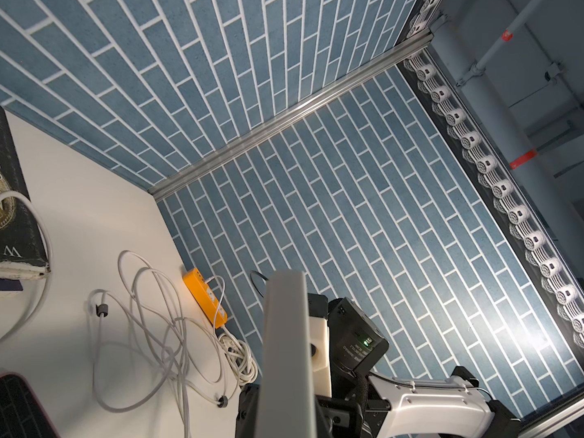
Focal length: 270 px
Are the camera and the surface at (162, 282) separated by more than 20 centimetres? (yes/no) Yes
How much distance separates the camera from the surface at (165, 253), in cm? 64.6 centimetres
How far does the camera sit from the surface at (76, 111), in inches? 18.2 inches
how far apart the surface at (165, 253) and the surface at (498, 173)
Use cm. 93.0 centimetres
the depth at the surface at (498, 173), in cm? 81.1 centimetres
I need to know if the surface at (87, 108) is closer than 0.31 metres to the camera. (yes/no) No
